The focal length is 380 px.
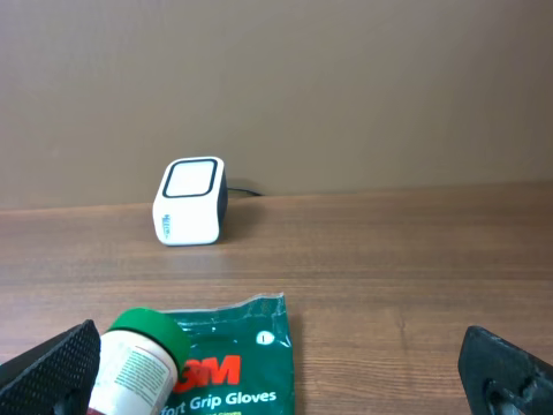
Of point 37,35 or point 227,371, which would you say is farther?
point 37,35

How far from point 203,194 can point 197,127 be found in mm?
150

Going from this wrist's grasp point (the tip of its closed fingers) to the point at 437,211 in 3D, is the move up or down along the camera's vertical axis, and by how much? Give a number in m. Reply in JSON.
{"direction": "up", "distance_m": 0.029}

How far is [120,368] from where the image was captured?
24.0 cm

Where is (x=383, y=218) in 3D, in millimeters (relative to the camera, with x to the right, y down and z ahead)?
(153, 16, 534)

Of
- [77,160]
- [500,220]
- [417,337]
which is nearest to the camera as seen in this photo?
[417,337]

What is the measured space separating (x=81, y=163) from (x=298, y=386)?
553 millimetres

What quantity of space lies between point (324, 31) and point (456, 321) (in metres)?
0.412

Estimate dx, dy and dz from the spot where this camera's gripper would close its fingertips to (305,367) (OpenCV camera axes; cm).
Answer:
(2.4, 10.0, 21.9)

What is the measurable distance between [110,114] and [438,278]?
1.784 ft

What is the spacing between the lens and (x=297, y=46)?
1.770ft

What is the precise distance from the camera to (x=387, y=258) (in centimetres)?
44.4

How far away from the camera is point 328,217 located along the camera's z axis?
554 millimetres

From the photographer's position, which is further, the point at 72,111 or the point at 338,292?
the point at 72,111

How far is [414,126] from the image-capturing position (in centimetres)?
57.6

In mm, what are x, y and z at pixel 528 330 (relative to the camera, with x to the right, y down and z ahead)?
(222, 108, 324)

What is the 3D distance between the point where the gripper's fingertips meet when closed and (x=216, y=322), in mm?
270

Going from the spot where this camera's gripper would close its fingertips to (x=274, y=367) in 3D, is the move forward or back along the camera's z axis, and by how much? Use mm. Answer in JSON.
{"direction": "forward", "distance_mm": 206}

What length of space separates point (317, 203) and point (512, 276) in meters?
0.289

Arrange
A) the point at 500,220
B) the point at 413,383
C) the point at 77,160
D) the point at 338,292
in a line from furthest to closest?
the point at 77,160, the point at 500,220, the point at 338,292, the point at 413,383

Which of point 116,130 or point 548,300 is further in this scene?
point 116,130

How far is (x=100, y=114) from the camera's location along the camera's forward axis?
24.10 inches

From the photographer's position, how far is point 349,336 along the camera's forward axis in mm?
340

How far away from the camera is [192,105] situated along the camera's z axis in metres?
0.592

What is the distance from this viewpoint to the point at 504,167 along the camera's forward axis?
592mm

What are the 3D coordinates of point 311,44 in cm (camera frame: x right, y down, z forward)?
(5.1, -23.5, 53.6)

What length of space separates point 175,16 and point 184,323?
0.430m
